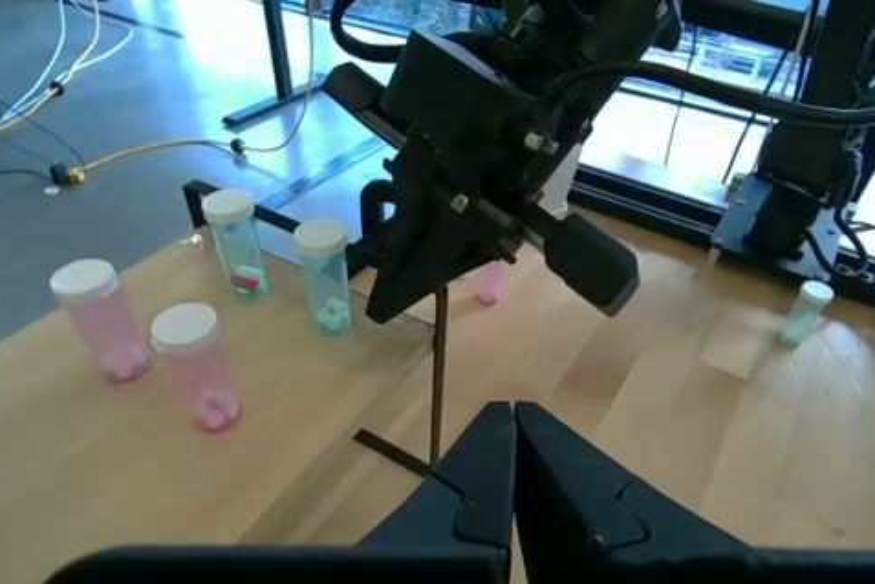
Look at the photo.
Question: how long the pink bottle @ (86,286) in real life
Use cm.
Answer: around 6.4 centimetres

